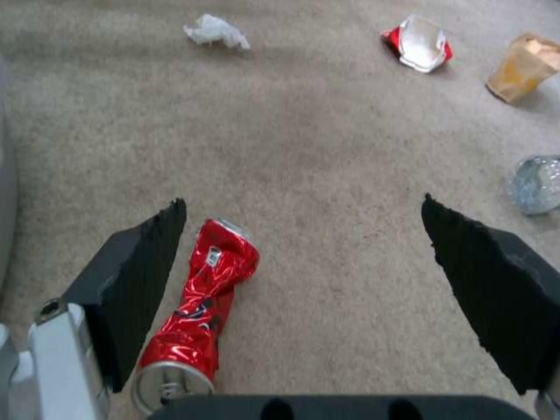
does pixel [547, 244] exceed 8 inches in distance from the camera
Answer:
Yes.
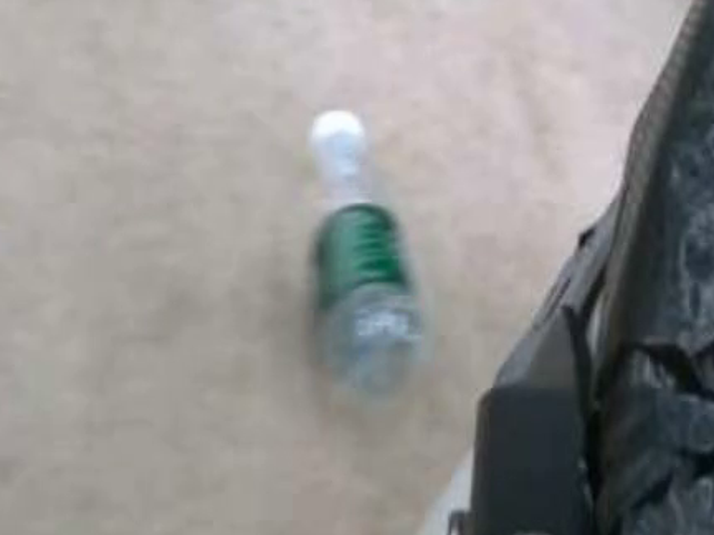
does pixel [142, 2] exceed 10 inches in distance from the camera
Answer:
Yes.
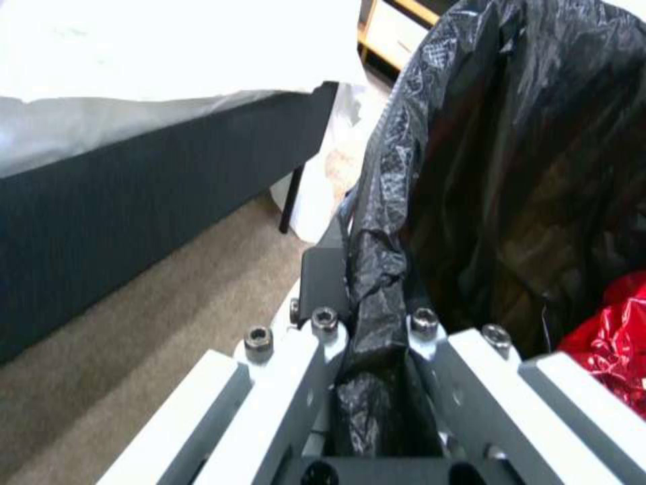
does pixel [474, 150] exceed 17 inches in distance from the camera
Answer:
No.
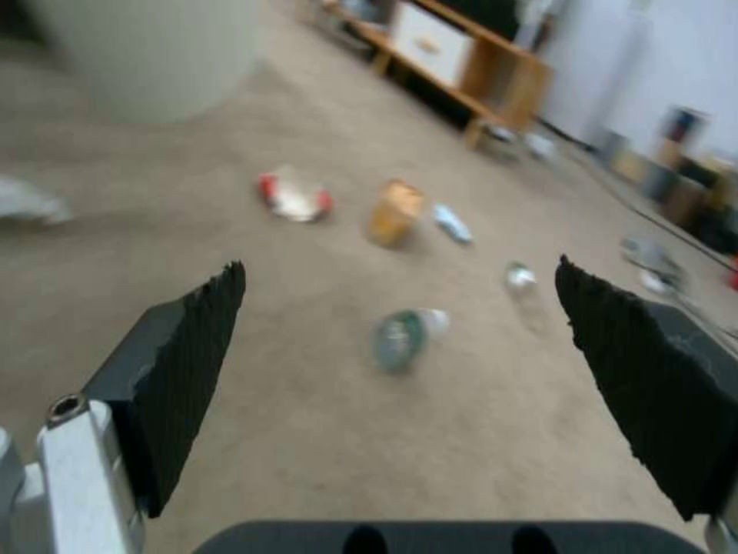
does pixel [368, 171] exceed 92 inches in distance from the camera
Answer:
No.
